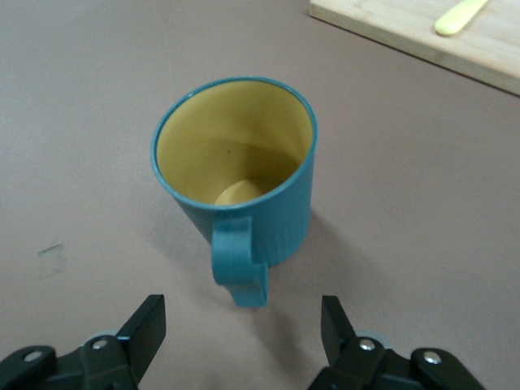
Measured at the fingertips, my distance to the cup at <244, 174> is 0.109m.
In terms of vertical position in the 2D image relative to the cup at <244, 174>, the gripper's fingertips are further down.
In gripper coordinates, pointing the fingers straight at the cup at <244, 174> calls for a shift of 0.003m to the left and 0.074m up.
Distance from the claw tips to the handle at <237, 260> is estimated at 0.050m.
